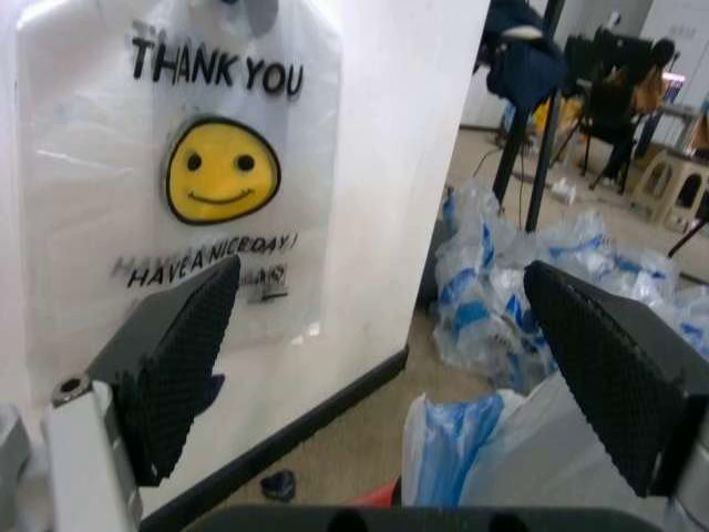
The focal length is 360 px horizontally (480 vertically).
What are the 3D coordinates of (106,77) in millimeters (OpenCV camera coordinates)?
(-195, -114, 280)

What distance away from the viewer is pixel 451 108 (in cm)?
66.9

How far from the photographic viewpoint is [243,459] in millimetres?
581

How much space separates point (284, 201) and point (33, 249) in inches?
9.26

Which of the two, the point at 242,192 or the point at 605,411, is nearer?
the point at 605,411

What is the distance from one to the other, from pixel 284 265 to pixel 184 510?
0.31 metres

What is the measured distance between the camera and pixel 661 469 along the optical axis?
0.08m

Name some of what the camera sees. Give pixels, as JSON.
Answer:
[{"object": "bag", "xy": [476, 454]}]

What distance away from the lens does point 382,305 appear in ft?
2.42

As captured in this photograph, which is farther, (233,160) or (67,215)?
(233,160)

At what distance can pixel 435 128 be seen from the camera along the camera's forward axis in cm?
65.6

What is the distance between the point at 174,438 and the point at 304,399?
1.919ft

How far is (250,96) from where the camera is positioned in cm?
37.5

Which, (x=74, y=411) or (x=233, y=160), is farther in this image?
(x=233, y=160)

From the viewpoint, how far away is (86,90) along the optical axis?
275mm

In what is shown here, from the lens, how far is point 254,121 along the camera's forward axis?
0.38 meters

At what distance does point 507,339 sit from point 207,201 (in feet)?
2.58

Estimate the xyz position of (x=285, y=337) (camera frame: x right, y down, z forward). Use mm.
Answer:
(-99, 74, 521)
